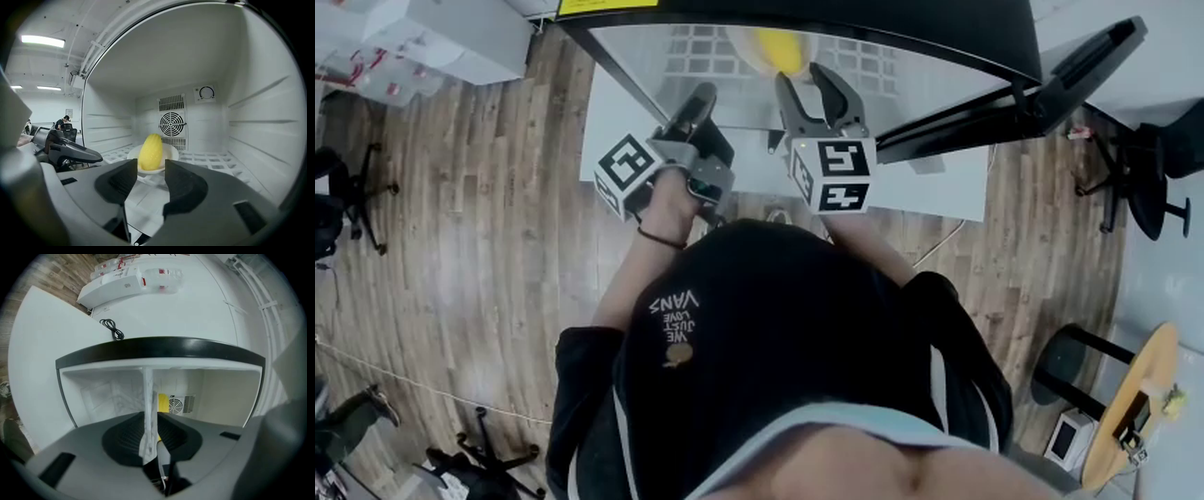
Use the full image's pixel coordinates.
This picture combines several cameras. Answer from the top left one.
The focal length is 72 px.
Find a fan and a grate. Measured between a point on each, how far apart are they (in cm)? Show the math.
Fan: at (172, 124), depth ≈ 23.2 cm
Grate: at (210, 161), depth ≈ 12.7 cm
Gap in the image plane ≈ 10.6 cm
Depth gap = 23.2 − 12.7 = 10.5 cm
Distance = √(gap in the image plane² + depth gap²) = √(10.6² + 10.5²) = 14.9 cm
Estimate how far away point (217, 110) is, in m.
0.17
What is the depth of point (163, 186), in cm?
8.8
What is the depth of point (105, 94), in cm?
21.1
